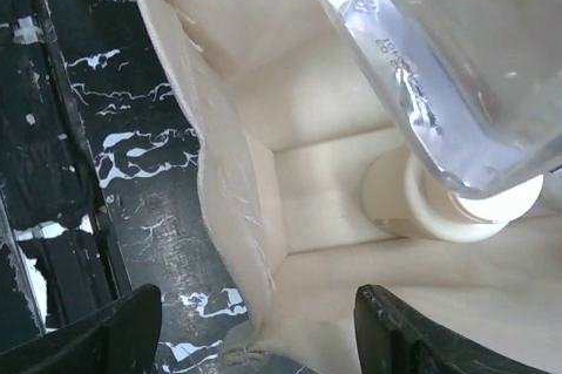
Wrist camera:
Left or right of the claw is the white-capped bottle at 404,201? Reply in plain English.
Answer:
The white-capped bottle at 404,201? right.
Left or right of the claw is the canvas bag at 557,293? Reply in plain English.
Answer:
The canvas bag at 557,293? right.
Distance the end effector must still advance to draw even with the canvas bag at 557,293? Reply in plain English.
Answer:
About 6.8 cm along the axis.
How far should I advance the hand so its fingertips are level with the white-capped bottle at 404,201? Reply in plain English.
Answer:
10.0 cm from the fingertips.
